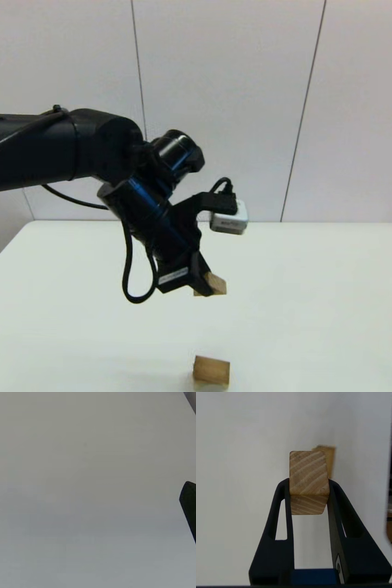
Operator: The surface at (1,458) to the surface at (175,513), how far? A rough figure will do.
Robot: About 256 millimetres
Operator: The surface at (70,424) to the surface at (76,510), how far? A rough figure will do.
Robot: About 211 millimetres
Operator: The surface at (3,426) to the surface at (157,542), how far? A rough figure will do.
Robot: About 318 millimetres
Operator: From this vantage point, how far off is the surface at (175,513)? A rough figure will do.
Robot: About 408 millimetres
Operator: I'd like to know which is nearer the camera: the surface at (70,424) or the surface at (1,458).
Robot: The surface at (1,458)
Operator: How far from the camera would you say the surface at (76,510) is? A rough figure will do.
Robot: About 379 millimetres
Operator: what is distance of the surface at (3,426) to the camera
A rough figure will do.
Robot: About 499 millimetres
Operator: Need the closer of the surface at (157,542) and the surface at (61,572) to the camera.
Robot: The surface at (61,572)
